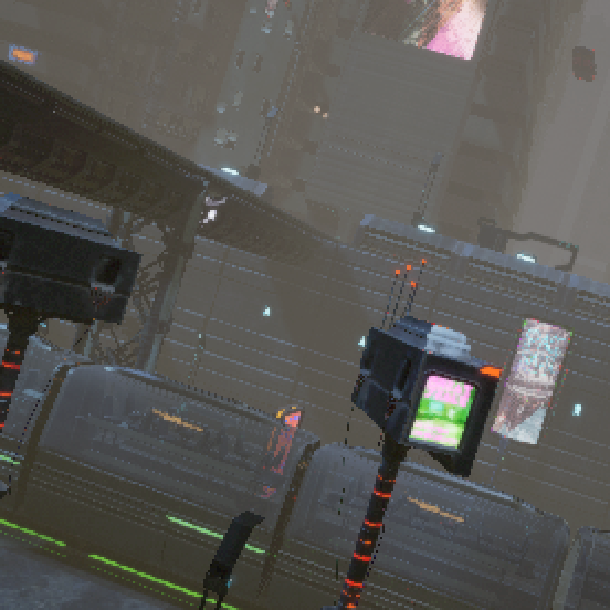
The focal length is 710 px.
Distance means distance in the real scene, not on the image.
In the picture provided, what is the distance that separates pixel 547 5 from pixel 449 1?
56.8 feet

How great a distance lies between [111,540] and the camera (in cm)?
2310

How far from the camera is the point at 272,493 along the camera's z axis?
90.7 feet

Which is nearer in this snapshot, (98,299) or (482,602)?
(98,299)

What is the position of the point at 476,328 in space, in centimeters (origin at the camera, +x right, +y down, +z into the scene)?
(930, 128, 3657)

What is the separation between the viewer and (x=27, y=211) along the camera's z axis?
38.3 ft

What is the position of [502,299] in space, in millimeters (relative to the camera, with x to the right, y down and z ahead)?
(10644, -261, 36202)

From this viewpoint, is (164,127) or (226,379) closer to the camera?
(226,379)

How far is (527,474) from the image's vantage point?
35.3 m

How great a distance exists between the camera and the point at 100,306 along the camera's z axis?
12.5 m

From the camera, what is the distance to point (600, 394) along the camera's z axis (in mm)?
34230

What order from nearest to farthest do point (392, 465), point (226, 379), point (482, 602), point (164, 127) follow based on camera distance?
1. point (392, 465)
2. point (482, 602)
3. point (226, 379)
4. point (164, 127)

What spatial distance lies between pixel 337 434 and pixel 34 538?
1766 cm

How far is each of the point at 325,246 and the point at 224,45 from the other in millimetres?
28561

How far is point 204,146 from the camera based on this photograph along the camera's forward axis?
56452 mm

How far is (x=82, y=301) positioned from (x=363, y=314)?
27.2m

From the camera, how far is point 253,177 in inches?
1741

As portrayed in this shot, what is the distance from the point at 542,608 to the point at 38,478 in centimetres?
1590

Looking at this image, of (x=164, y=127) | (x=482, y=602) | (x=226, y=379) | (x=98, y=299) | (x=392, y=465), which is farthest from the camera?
(x=164, y=127)

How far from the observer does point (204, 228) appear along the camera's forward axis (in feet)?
94.3

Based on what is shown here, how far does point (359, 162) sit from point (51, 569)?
35022 mm

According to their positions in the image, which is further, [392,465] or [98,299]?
[98,299]

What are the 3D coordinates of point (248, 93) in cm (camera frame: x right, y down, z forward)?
(-351, -1557, 5554)
